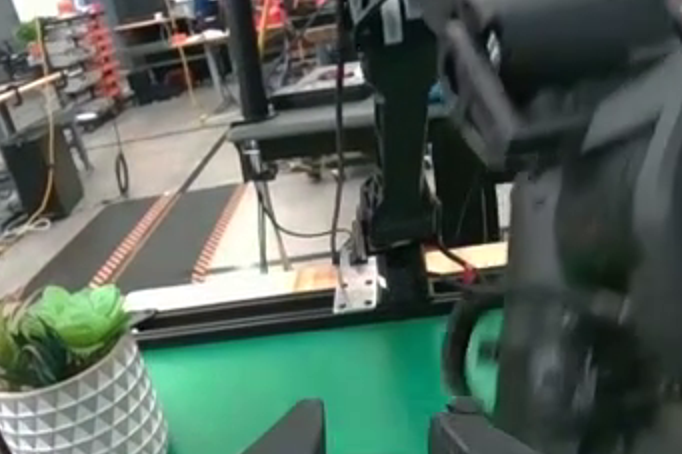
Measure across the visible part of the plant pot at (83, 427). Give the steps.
Actual span: about 12.3 cm
Opposite edges: (9, 446), (153, 392)
Span in the image = sqrt((153 - 9)^2 + (446 - 392)^2) = 154 px
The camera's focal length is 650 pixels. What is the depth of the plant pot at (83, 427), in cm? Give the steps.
Depth = focal length * actual span / span in the image = 650 * 12.3 / 154 = 51.9 cm
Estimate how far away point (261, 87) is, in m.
1.135
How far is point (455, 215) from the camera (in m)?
1.062
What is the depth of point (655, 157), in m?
0.145
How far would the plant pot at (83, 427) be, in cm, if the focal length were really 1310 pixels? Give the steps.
Depth = focal length * actual span / span in the image = 1310 * 12.3 / 154 = 104.6 cm
